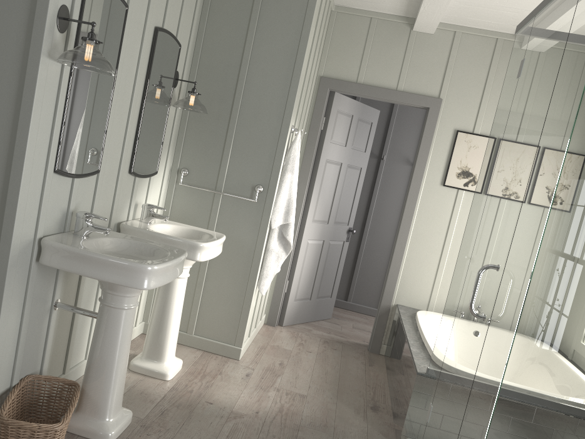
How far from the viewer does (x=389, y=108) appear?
594 centimetres

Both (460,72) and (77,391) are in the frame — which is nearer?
(77,391)

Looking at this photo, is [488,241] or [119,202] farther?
[119,202]

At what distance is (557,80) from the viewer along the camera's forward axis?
2.06 metres

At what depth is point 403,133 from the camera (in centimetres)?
594

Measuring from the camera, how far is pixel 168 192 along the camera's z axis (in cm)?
387

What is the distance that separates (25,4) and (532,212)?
2.02 meters

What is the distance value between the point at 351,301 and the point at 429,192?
1910 millimetres

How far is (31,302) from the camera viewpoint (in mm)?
2375

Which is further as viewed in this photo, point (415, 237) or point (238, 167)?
point (415, 237)

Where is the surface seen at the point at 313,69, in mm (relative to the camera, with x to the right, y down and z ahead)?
(163, -1172, 4386)

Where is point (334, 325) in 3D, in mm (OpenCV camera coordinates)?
(407, 1026, 5408)

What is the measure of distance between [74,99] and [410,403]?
7.73 ft

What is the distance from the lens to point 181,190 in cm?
387

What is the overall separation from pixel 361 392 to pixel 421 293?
1.22 m

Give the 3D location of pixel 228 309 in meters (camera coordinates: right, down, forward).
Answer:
(-0.45, 0.64, 3.90)

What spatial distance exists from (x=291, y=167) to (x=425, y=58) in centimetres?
162

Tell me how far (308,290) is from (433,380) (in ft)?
7.59

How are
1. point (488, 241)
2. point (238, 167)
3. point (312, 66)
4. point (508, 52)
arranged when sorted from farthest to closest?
point (508, 52) > point (312, 66) > point (238, 167) > point (488, 241)

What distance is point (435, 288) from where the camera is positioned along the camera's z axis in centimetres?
472

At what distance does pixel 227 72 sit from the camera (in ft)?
12.4

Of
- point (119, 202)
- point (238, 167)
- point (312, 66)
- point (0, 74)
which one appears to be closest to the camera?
point (0, 74)

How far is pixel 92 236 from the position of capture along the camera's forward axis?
263 cm
